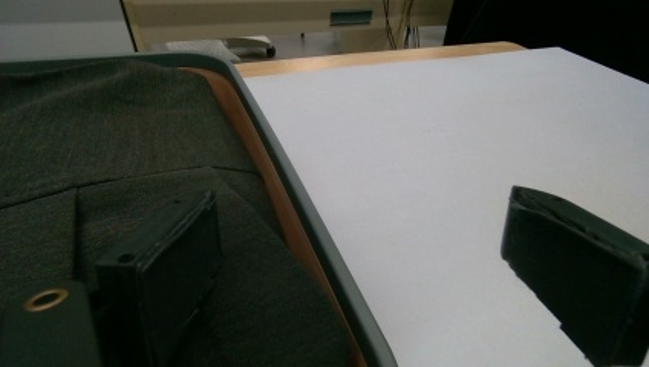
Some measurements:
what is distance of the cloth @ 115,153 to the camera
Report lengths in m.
0.152 m.
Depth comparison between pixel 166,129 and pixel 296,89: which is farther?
Pixel 296,89.
